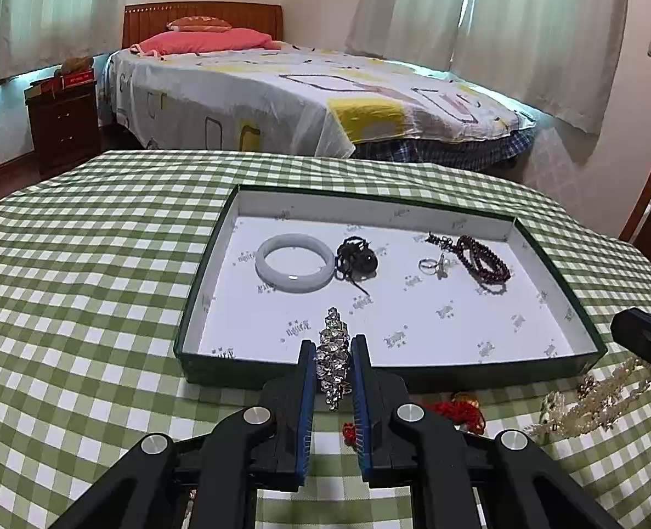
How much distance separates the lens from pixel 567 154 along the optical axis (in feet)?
4.41

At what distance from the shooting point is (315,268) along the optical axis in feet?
0.97

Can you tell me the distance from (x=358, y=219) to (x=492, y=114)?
1209 mm

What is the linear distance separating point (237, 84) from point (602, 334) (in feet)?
2.77

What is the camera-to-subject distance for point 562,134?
4.339ft

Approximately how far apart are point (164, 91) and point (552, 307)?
1.26 metres

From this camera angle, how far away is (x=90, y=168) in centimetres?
44.6

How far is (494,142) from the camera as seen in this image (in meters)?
1.16

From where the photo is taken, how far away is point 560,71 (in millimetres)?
1130

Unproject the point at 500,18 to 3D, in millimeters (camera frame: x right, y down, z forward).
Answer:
(886, -1265, 1207)

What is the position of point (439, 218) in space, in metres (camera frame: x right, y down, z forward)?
(0.128, -0.052, 0.361)

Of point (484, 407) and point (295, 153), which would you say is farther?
point (295, 153)

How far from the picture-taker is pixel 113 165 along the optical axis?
44.4 cm

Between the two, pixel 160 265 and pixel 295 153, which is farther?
pixel 295 153

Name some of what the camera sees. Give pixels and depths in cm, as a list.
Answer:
- sparkling rhinestone brooch (333, 361): 11.9 cm
- shallow green-walled tray (220, 371): 18.0 cm

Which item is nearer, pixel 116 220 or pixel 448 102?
pixel 116 220

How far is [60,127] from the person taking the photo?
4.500ft

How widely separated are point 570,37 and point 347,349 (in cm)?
183.9
